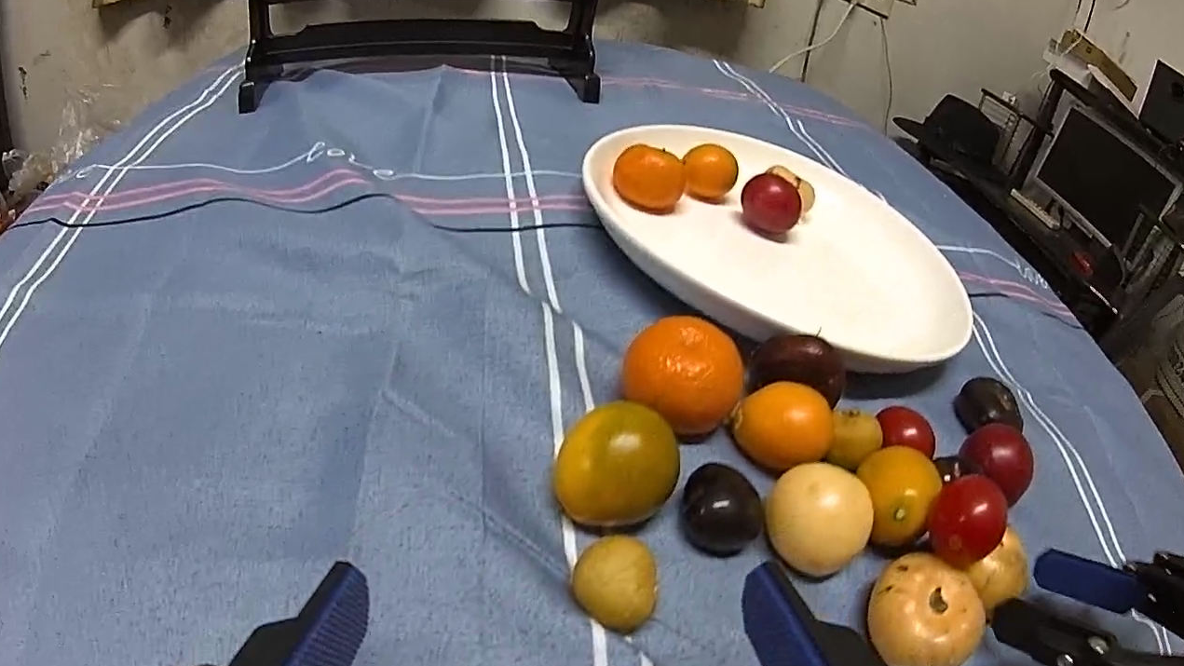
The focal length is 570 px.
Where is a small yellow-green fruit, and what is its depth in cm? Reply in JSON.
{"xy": [615, 583], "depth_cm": 15.5}
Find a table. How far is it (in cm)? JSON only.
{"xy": [182, 401], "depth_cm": 19.5}
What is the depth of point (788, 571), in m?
0.183
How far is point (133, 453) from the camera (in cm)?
17.5
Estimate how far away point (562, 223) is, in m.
0.313
